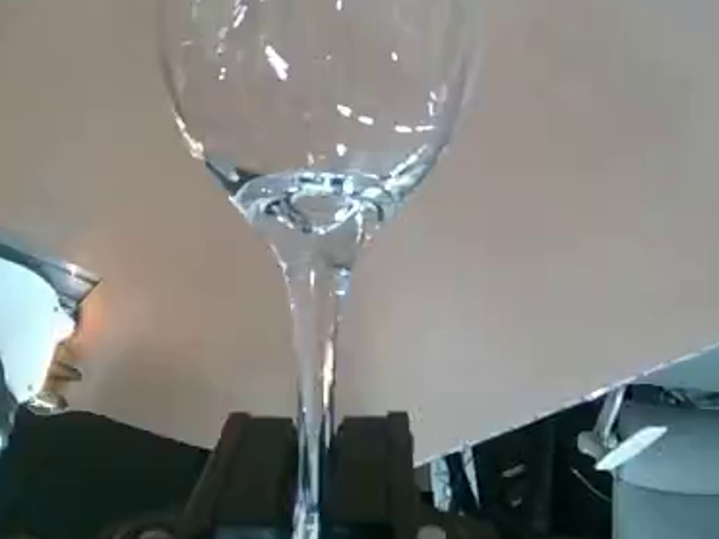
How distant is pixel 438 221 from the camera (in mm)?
653

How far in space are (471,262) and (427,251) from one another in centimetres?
4.7

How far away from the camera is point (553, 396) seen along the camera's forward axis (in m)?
0.946

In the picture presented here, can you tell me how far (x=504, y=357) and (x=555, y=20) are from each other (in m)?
0.461

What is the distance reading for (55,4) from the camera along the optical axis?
1.522 ft

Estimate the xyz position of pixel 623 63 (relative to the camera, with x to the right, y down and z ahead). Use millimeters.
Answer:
(183, -144, 510)

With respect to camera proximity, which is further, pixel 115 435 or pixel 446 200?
pixel 115 435

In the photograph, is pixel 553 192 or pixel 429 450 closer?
pixel 553 192

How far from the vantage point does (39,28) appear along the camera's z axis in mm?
479

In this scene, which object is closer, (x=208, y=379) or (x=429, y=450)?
(x=208, y=379)

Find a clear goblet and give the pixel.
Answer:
(318, 31)

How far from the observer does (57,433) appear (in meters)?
0.922

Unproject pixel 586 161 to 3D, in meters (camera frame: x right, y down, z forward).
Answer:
(0.182, -0.086, 0.594)

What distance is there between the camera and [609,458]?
146.1 cm

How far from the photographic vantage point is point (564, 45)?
19.59 inches

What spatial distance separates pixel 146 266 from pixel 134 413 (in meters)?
0.333

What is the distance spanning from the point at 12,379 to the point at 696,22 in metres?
0.604

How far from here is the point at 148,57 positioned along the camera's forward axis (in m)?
0.501
